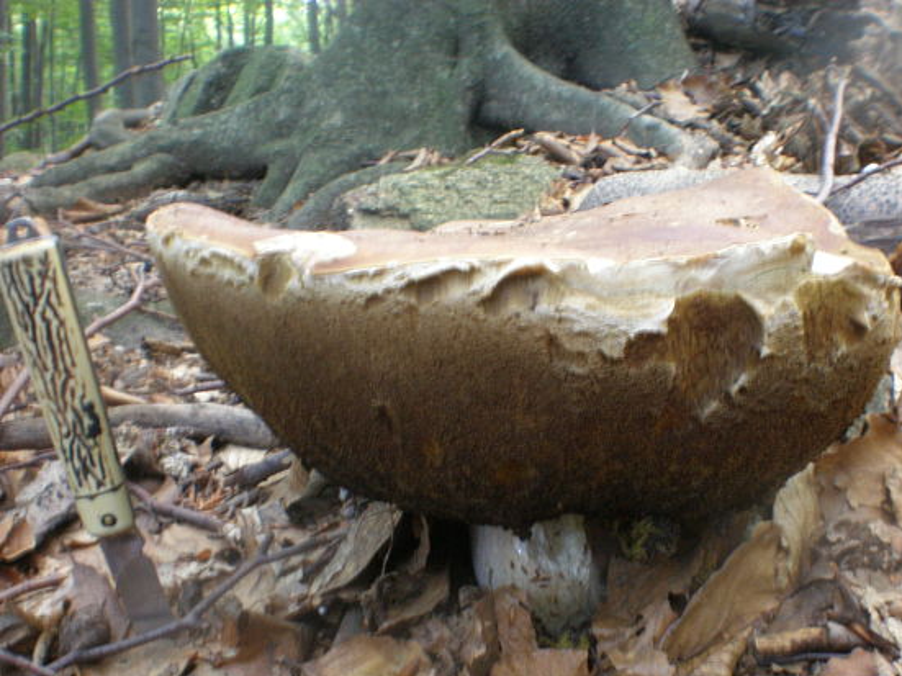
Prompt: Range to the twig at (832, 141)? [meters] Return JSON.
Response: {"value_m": 0.57}

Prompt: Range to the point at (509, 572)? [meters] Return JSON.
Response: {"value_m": 0.43}

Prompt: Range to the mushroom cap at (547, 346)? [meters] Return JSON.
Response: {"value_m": 0.33}

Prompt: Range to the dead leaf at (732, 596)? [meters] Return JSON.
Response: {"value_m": 0.41}

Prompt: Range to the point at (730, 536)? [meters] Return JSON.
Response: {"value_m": 0.43}

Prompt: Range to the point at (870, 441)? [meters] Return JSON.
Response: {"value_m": 0.46}

